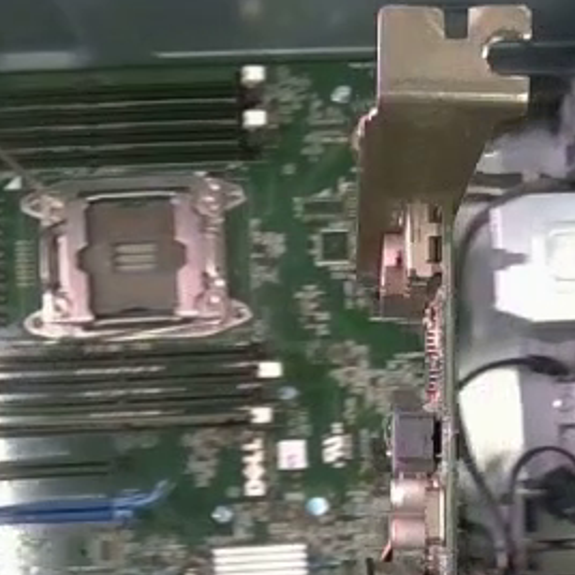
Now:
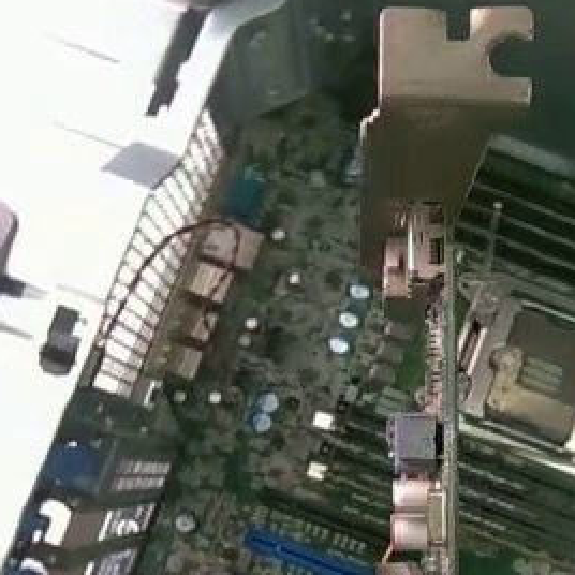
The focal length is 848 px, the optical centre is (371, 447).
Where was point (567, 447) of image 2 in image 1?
[182, 313]
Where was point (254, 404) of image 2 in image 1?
out of view
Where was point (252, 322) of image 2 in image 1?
out of view
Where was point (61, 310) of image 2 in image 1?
out of view
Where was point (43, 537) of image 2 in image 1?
out of view
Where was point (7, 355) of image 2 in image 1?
out of view
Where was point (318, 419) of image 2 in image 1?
out of view
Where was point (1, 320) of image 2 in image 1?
out of view
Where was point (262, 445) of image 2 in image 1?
out of view
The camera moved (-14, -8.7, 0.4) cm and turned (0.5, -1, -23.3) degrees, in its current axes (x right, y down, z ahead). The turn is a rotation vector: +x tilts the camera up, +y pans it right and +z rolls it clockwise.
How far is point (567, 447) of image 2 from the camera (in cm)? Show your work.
Match in image 1: (182, 313)
Lens distortion: small
With the camera's turn undone = (182, 313) rotated by (-0.5, 1, 23.3) degrees = (264, 260)
Disparity in x = 264 - 567 = -303 px
Pixels from centre = 264 - 371 = -107 px
Depth = (focal length · move right - pixels from centre · move ahead) / disparity = (848 · (-14) - (-107) · 0.4) / (-303) = (-11872 - (-42.8)) / (-303) = -11829.2 / (-303) = 39.0 cm
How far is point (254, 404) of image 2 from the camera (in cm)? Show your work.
Match in image 1: out of view, so can't triangulate
Depth by eye ≈ 39.1 cm
